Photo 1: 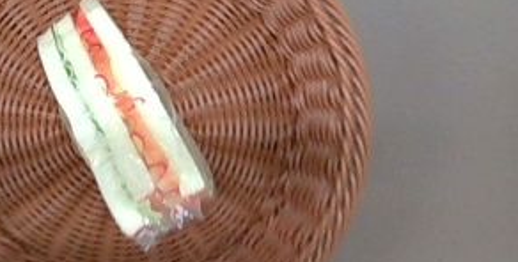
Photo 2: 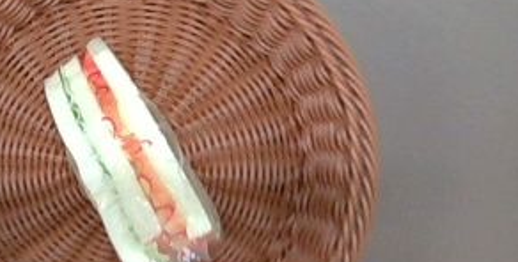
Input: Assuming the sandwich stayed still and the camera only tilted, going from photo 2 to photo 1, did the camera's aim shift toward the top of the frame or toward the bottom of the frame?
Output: Toward the bottom of the frame.
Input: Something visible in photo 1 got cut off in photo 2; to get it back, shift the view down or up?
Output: Down.
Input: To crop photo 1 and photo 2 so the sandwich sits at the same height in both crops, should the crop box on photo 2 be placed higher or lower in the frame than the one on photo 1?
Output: Lower.
